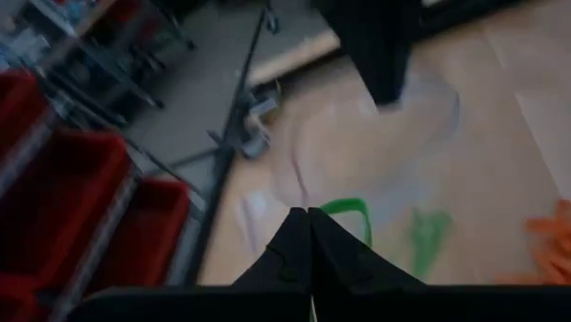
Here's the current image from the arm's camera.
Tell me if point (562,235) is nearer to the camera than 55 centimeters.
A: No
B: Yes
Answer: B
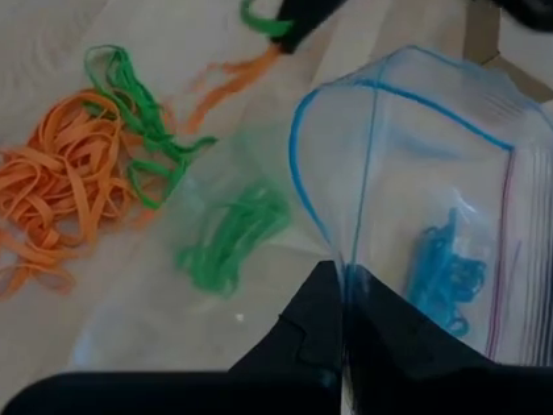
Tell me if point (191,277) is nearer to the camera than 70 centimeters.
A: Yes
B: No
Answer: A
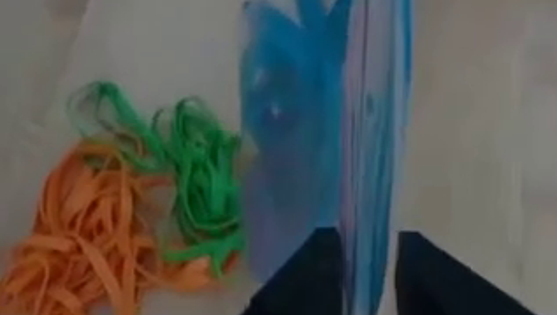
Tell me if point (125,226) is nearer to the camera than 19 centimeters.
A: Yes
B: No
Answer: B
